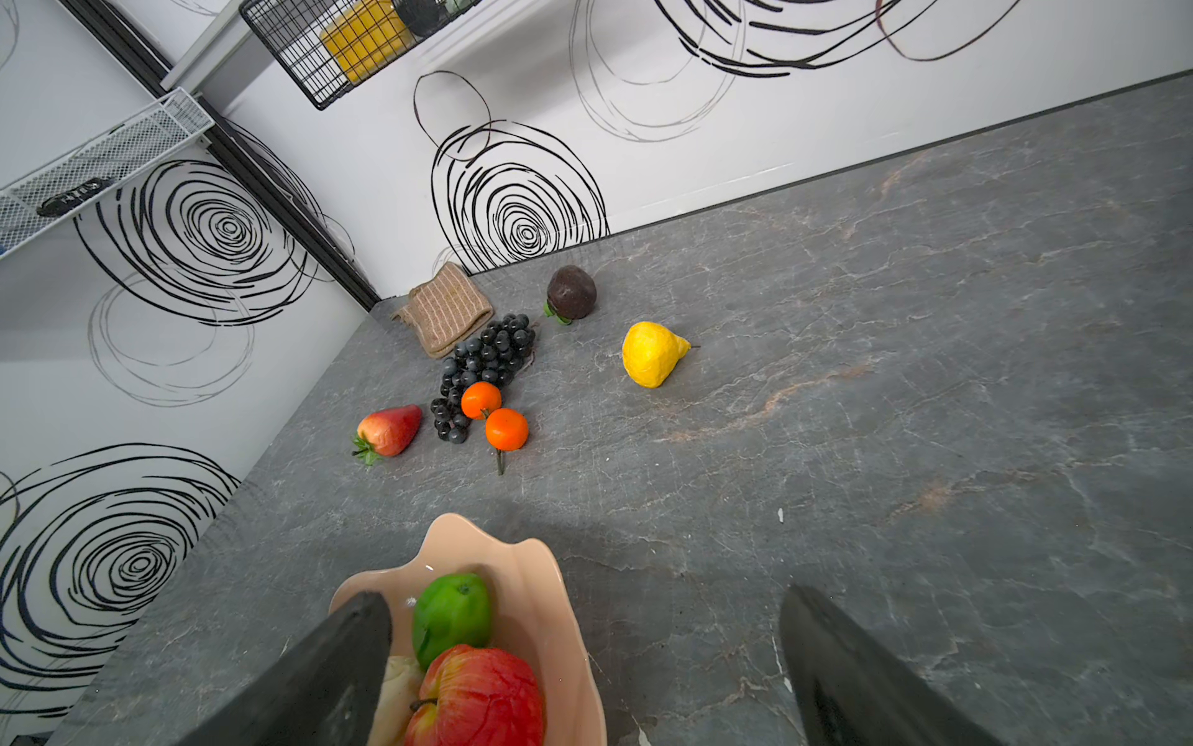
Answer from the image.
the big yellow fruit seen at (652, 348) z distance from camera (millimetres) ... 367
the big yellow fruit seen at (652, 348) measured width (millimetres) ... 50
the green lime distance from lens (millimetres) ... 266
